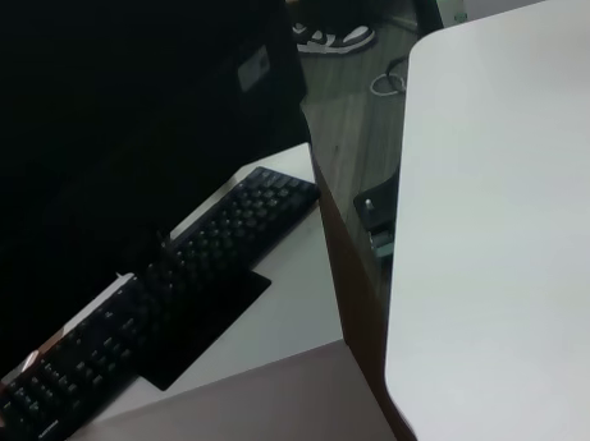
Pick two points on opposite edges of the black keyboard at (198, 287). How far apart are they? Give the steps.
True size ≈ 40.5 cm
Opposite edges: (27, 439), (313, 186)
Apparent size = √((313 - 27)² + (439 - 186)²) = 382 px
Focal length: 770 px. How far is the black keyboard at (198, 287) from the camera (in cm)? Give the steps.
Distance from the camera = focal length × true size / apparent size = 770 × 40.5 / 382 = 81.6 cm
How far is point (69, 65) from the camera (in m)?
0.651
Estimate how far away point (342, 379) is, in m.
0.814
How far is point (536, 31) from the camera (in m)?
0.645
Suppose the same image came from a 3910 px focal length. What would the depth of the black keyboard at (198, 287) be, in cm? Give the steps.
Distance from the camera = focal length × true size / apparent size = 3910 × 40.5 / 382 = 414.5 cm
